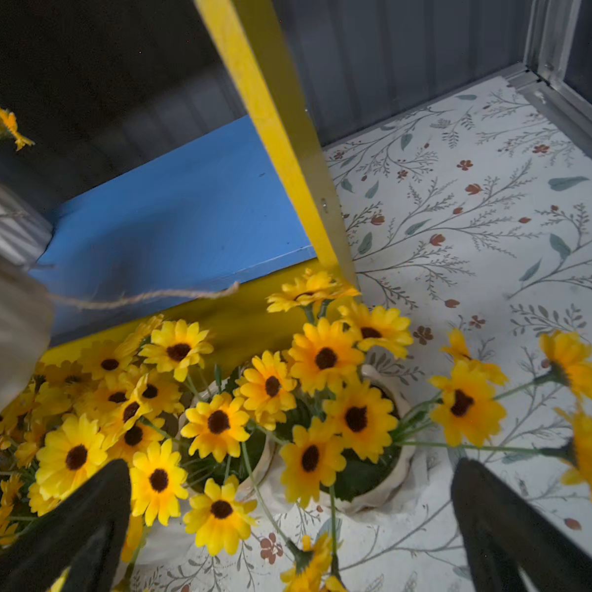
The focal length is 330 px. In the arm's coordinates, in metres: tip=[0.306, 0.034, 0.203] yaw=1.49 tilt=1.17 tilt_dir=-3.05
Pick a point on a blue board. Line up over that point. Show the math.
Blue board: at (191, 223)
Spot straight below the gripper: (397, 537)
Gap right in the picture ~ -0.116 m
Gap up in the picture ~ 0.197 m
Picture right, in the arm's axes = (cos(yaw), sin(yaw)) = (cos(1.49), sin(1.49)) = (0.081, 0.997)
Picture up, in the arm's axes = (-sin(yaw), cos(yaw)) = (-0.997, 0.081)
Move = gap right * picture right + gap up * picture up = -0.116 * (0.081, 0.997) + 0.197 * (-0.997, 0.081) = (-0.206, -0.100) m
Target = tip + move = (0.306, 0.034) + (-0.206, -0.100) = (0.100, -0.066) m
Distance to move = sqrt((-0.206)**2 + (-0.100)**2) = 0.229 m
Lined up before the move (within 0.02 m)? 0.229 >= 0.02, so no
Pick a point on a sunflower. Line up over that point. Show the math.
Sunflower: at (218, 420)
Spot straight below the gripper: (397, 537)
Gap right in the picture ~ -0.075 m
Gap up in the picture ~ 0.045 m
Picture right, in the arm's axes = (cos(yaw), sin(yaw)) = (cos(1.49), sin(1.49)) = (0.081, 0.997)
Picture up, in the arm's axes = (-sin(yaw), cos(yaw)) = (-0.997, 0.081)
Move = gap right * picture right + gap up * picture up = -0.075 * (0.081, 0.997) + 0.045 * (-0.997, 0.081) = (-0.051, -0.071) m
Target = tip + move = (0.306, 0.034) + (-0.051, -0.071) = (0.255, -0.037) m
Distance to move = sqrt((-0.051)**2 + (-0.071)**2) = 0.087 m
Lined up before the move (within 0.02 m)? 0.087 >= 0.02, so no
